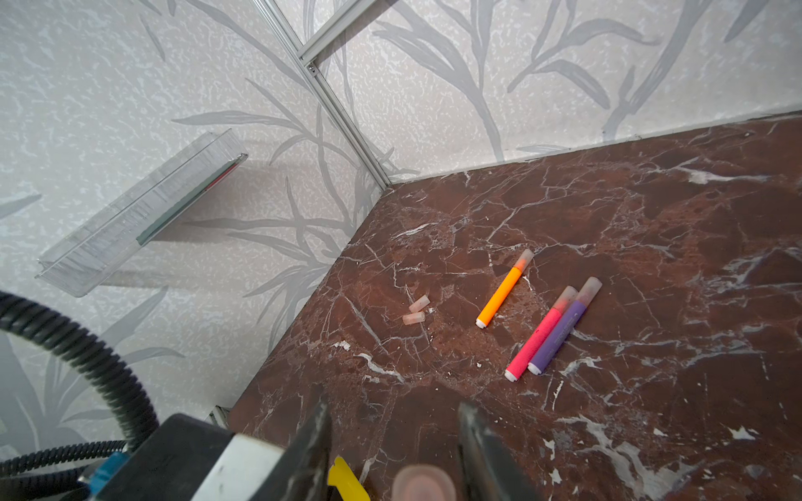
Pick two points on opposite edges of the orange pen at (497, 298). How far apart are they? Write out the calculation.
Real span ≈ 13.5 cm
Opposite edges: (478, 326), (531, 251)
Span in pixels = sqrt((531 - 478)^2 + (326 - 251)^2) = 92 px
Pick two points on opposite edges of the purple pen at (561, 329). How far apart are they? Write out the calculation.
Real span ≈ 13.5 cm
Opposite edges: (532, 372), (597, 279)
Span in pixels = sqrt((597 - 532)^2 + (372 - 279)^2) = 113 px
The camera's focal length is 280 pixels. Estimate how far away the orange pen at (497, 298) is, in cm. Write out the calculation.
Depth = focal length * real span / span in pixels = 280 * 13.5 / 92 = 41.1 cm
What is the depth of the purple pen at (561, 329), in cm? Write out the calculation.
Depth = focal length * real span / span in pixels = 280 * 13.5 / 113 = 33.5 cm
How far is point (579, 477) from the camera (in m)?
0.255
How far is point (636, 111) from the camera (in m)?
0.467
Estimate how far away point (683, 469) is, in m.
0.226
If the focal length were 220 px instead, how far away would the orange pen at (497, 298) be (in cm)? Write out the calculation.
Depth = focal length * real span / span in pixels = 220 * 13.5 / 92 = 32.3 cm
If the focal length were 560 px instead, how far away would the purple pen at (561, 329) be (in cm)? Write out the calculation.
Depth = focal length * real span / span in pixels = 560 * 13.5 / 113 = 66.9 cm
